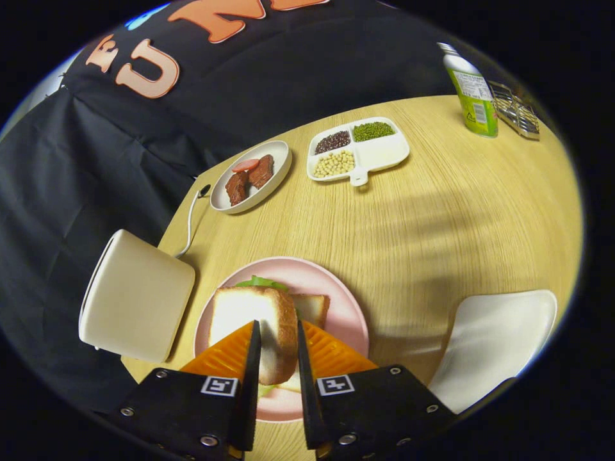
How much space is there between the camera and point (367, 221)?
0.230 meters

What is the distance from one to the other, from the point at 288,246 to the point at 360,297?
0.400 feet

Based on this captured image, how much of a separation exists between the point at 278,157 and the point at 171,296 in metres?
0.361

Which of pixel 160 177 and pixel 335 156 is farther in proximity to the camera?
pixel 160 177

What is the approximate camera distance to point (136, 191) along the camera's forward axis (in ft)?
2.376

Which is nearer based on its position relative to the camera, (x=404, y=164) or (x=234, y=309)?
(x=234, y=309)

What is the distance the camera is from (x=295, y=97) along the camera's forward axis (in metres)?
0.492

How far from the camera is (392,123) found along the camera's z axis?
0.284 metres

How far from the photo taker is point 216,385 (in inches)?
2.10

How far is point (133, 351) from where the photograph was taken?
17.4 cm

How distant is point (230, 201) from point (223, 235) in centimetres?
7.7

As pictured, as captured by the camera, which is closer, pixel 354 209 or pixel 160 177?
pixel 354 209

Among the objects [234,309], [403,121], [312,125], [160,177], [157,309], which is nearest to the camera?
[234,309]

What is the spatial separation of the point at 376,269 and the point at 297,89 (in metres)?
0.569

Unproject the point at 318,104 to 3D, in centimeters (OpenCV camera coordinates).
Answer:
(4.6, -41.3, 49.8)

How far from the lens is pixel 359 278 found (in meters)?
0.196

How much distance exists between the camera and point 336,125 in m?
0.403

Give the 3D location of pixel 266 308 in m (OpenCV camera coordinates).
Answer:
(-0.028, 0.065, 0.141)

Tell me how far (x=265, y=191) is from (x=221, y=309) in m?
0.232

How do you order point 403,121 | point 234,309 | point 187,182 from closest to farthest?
1. point 234,309
2. point 403,121
3. point 187,182

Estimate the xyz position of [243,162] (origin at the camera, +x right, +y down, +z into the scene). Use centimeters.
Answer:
(-13.7, -17.4, 43.0)

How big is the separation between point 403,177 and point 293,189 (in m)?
0.172

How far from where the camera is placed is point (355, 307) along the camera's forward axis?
0.491ft
